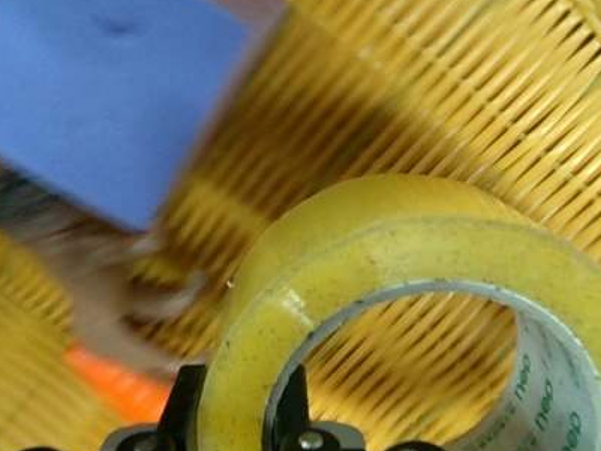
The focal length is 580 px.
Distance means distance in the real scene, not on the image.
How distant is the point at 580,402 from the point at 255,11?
12.1 cm

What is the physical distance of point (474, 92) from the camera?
17.6 centimetres

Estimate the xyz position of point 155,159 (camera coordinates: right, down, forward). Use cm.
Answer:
(-3.5, -1.6, 13.9)

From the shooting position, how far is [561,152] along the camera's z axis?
179 millimetres

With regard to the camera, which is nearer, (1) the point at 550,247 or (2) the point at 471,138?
(1) the point at 550,247

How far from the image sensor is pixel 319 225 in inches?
5.12

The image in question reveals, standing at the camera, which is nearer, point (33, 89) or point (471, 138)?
point (33, 89)

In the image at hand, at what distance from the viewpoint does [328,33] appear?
0.176 metres

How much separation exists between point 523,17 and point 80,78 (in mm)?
123

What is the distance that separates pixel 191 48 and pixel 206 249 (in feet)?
0.334

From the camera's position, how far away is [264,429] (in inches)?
5.08

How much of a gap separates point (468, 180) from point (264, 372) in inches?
3.87

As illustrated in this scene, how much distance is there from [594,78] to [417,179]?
0.066 metres

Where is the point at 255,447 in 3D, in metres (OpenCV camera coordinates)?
(-0.010, 0.048, 0.130)

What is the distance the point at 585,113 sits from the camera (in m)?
0.173

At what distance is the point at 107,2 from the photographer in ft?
0.408

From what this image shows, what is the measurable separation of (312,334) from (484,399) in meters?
0.124

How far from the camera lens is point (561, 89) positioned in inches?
6.75

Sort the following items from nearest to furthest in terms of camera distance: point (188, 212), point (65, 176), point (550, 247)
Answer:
point (550, 247)
point (65, 176)
point (188, 212)

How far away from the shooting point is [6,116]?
0.138 meters

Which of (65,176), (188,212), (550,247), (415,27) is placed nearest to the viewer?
(550,247)

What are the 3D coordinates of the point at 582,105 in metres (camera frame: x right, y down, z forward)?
(0.084, -0.036, 0.172)

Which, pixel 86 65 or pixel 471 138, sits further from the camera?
pixel 471 138
